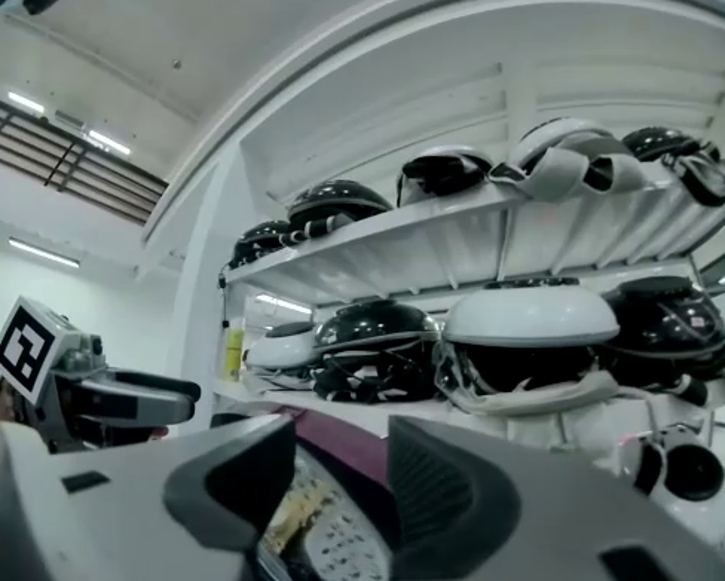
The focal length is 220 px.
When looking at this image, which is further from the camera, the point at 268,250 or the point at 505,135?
the point at 505,135

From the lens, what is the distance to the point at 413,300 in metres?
1.031

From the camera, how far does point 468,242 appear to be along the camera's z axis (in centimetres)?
60.3

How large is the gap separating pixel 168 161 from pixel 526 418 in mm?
5822

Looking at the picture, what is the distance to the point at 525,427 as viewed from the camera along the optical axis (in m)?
0.249

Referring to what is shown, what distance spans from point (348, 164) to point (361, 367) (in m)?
1.521

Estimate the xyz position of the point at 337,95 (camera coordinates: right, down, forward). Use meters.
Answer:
(-0.093, -0.883, 0.838)

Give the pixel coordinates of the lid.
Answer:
[318,544]

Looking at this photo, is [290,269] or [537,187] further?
[290,269]

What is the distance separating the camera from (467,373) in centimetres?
38.3

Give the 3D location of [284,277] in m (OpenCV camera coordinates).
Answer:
(-0.287, -0.051, 0.794)

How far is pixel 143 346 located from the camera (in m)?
2.681

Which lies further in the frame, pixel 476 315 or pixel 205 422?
pixel 205 422

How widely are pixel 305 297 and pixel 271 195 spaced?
1.180 m

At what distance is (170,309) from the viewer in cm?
321.3

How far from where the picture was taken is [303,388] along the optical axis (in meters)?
0.587

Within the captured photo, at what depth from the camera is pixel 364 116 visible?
1169 millimetres

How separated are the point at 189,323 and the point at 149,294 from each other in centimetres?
377.2
